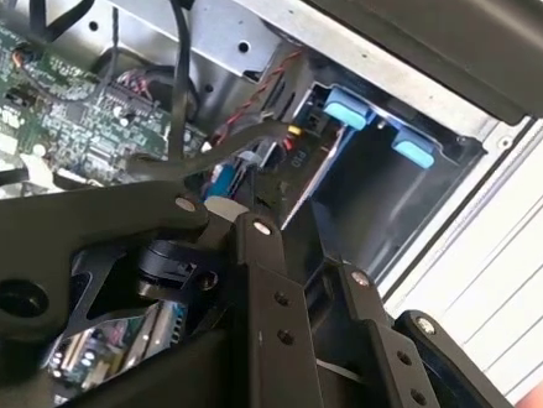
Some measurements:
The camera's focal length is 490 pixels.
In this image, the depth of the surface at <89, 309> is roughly 9.6 centimeters.
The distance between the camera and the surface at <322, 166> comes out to 20.2 centimeters.
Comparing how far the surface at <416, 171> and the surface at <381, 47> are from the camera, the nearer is the surface at <381, 47>.
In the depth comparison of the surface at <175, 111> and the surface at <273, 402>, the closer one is the surface at <273, 402>.
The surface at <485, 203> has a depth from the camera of 38.0 centimeters.
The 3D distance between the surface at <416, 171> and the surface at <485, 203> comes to 17.3 centimeters.
